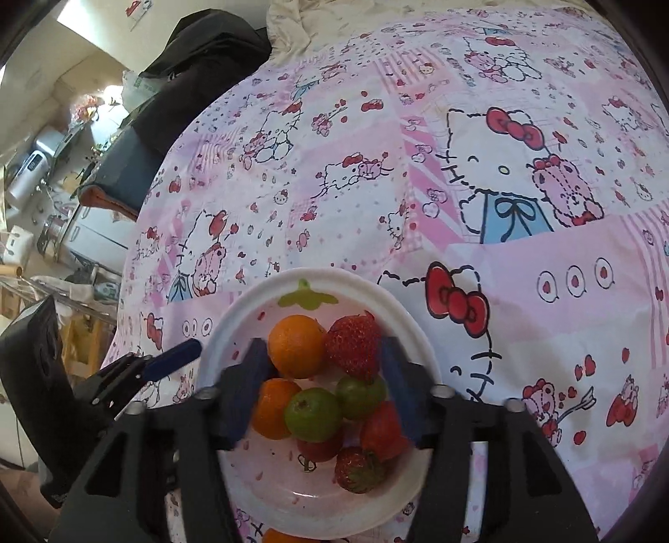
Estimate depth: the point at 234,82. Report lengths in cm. 70.2 centimeters.
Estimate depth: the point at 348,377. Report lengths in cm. 14.1 centimeters.
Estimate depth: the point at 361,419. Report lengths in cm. 13.4 centimeters.
